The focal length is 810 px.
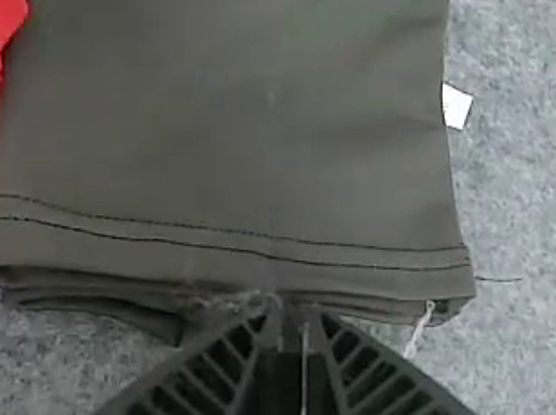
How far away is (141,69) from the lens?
9.83 inches

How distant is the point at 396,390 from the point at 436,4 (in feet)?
0.723

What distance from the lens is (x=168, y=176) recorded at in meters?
0.237

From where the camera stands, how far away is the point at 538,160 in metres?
0.342

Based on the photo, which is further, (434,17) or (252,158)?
(434,17)

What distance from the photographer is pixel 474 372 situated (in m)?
0.292

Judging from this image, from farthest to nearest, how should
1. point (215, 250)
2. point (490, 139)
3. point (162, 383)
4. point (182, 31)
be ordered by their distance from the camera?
1. point (490, 139)
2. point (182, 31)
3. point (215, 250)
4. point (162, 383)

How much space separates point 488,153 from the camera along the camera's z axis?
33.2cm

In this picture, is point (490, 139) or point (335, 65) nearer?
point (335, 65)

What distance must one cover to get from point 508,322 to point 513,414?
34 mm

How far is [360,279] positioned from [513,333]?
0.091 meters

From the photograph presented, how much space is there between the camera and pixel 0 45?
0.228 m

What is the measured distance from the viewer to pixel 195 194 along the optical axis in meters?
0.238

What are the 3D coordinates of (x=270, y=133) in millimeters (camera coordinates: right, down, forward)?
(-2, -24, 260)

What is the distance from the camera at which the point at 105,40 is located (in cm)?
24.8

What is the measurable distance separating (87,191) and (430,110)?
0.416 ft

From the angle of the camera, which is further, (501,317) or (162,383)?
(501,317)

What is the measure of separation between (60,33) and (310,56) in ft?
0.268

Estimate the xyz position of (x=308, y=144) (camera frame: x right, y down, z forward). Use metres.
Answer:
(0.010, -0.021, 0.264)

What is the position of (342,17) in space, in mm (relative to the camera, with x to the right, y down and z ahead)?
(23, -68, 287)

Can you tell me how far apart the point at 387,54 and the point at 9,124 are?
0.432 ft

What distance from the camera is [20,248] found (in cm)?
20.5

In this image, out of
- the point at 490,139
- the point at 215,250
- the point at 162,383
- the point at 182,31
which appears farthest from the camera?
the point at 490,139
